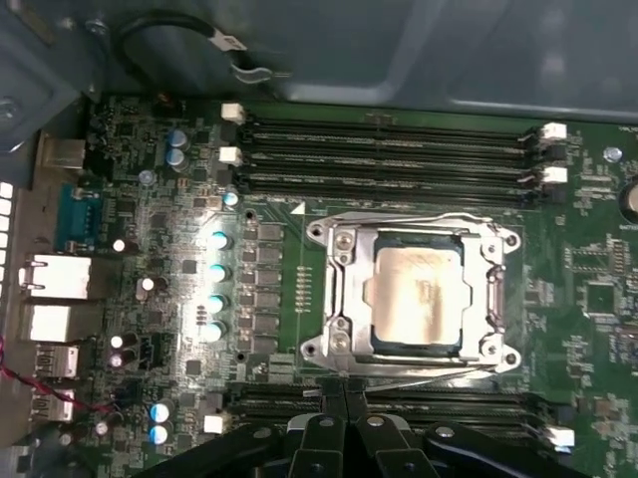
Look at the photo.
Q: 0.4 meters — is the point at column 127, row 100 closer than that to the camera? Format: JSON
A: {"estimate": true}
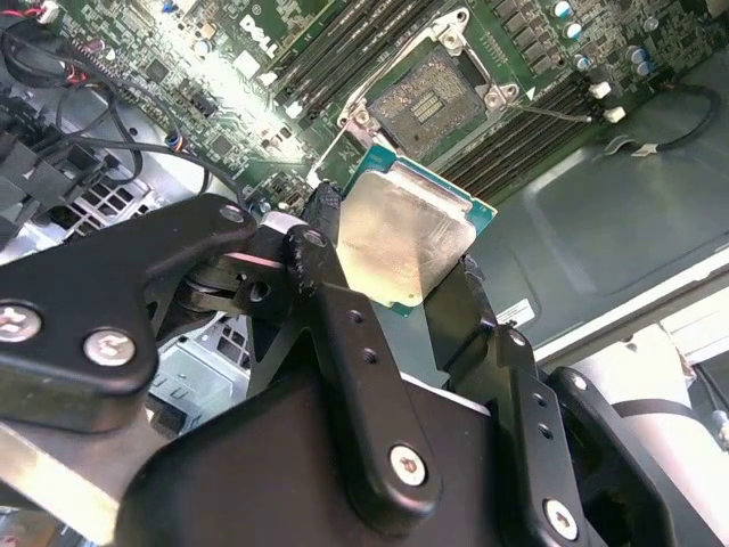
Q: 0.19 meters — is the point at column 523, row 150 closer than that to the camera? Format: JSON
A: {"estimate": false}
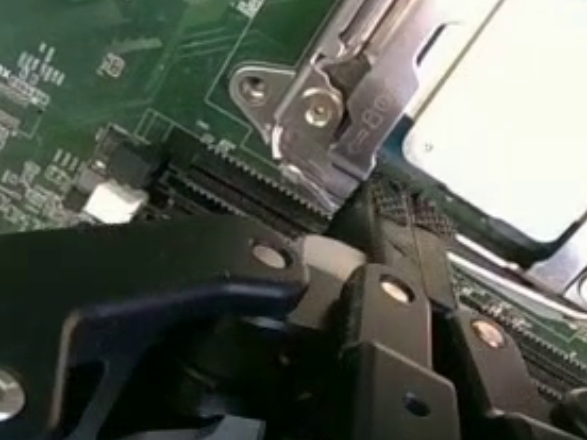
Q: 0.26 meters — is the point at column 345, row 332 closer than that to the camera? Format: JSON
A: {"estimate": true}
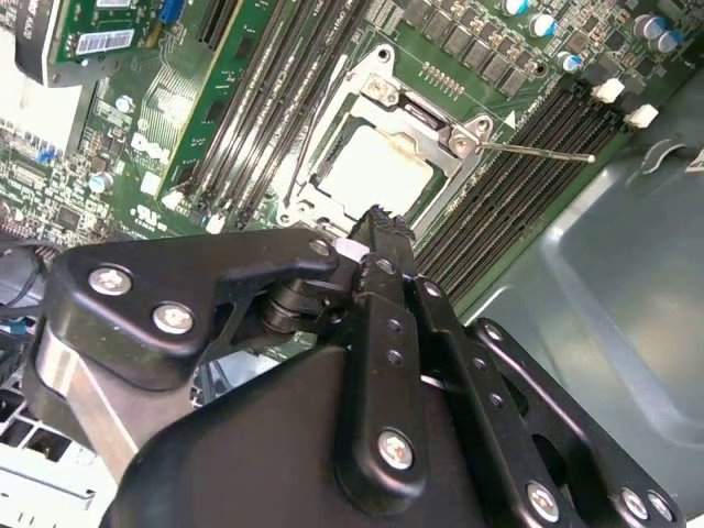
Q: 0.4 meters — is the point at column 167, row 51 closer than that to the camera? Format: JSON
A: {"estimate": true}
